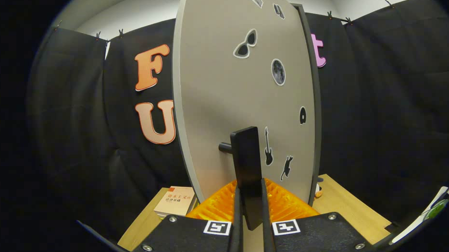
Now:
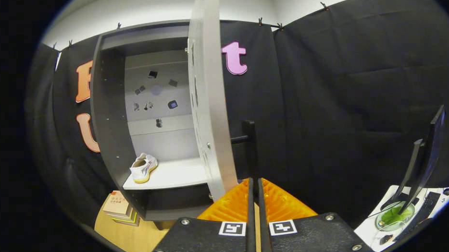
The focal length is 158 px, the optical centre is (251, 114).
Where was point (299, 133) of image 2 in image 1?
[374, 132]
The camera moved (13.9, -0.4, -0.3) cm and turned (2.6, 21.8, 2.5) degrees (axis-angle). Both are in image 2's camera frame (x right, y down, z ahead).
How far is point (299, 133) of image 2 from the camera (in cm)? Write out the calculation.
In image 1: (374, 132)
Lens distortion: too large to triangulate
Estimated depth ≈ 114.3 cm
